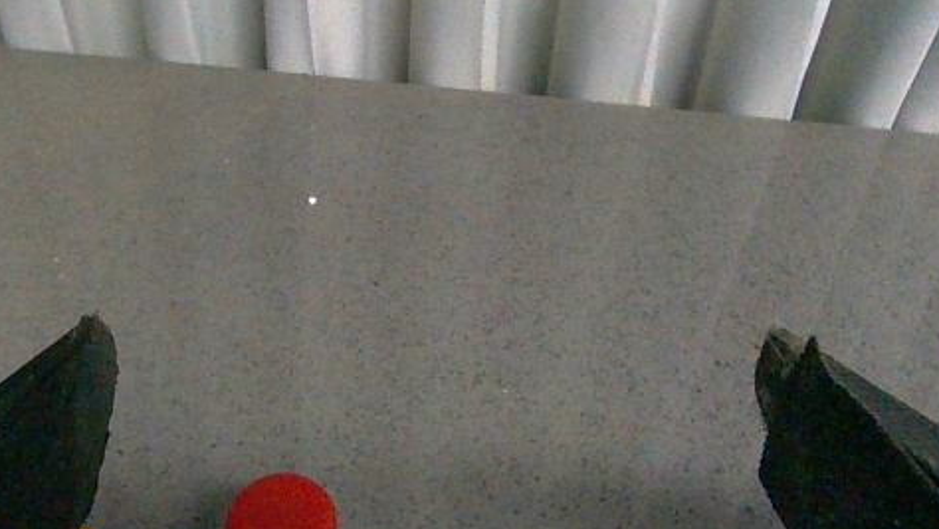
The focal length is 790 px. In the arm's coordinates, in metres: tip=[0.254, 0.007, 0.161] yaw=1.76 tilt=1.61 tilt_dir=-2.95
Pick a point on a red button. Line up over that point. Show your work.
Red button: pixel (282, 528)
Spot straight below the gripper: below the picture
Gap right in the picture ≈ -0.028 m
Gap up in the picture ≈ 0.101 m
Picture right, in the arm's axes = (cos(yaw), sin(yaw)) = (cos(1.76), sin(1.76)) = (-0.188, 0.982)
Picture up, in the arm's axes = (-sin(yaw), cos(yaw)) = (-0.982, -0.188)
Move = gap right × picture right + gap up × picture up = -0.028 × (-0.188, 0.982) + 0.101 × (-0.982, -0.188) = (-0.094, -0.046) m
Goal = tip + move = (0.254, 0.007) + (-0.094, -0.046) = (0.160, -0.039) m
Distance to move = √((-0.094)² + (-0.046)²) = 0.105 m
Lined up before the move (within 0.02 m)? 0.105 ≥ 0.02, so no
